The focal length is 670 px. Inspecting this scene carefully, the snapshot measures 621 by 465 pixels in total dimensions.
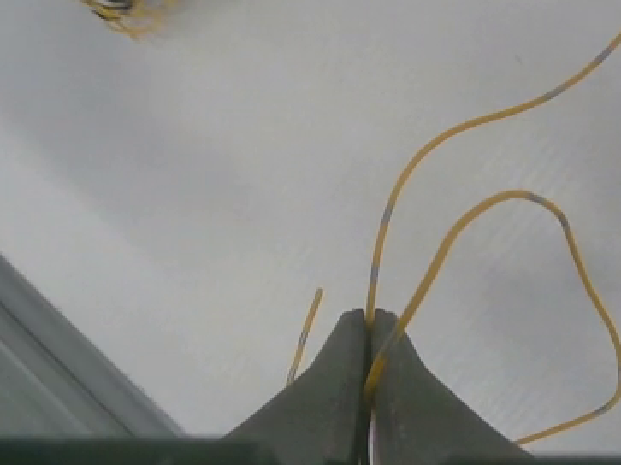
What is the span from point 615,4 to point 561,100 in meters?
0.039

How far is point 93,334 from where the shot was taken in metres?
0.346

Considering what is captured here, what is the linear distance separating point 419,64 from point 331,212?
0.238 ft

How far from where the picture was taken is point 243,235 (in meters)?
0.309

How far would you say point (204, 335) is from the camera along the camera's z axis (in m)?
0.318

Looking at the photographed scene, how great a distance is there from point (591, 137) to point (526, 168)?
2.7cm

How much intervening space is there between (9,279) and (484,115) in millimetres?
263

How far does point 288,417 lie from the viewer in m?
0.089

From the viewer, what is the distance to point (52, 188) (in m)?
0.356

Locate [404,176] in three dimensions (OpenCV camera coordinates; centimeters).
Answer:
(3.9, -2.3, 27.7)

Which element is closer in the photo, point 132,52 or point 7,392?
point 132,52

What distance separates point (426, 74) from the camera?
0.273 m

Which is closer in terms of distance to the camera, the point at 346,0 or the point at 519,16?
the point at 519,16

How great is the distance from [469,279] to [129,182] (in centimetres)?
17.3

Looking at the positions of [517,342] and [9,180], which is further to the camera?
[9,180]

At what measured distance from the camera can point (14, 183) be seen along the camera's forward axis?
0.366 metres

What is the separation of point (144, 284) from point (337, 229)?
4.13 inches

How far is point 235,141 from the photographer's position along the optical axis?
1.018 ft

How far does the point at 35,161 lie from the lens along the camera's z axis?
14.19 inches

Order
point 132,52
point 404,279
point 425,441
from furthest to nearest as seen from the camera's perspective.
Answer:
point 132,52 → point 404,279 → point 425,441

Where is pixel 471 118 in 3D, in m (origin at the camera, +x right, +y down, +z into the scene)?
(0.065, -0.046, 0.265)

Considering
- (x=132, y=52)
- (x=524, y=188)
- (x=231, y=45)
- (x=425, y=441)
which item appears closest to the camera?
(x=425, y=441)

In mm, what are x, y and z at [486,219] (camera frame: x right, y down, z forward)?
(71, -5, 262)
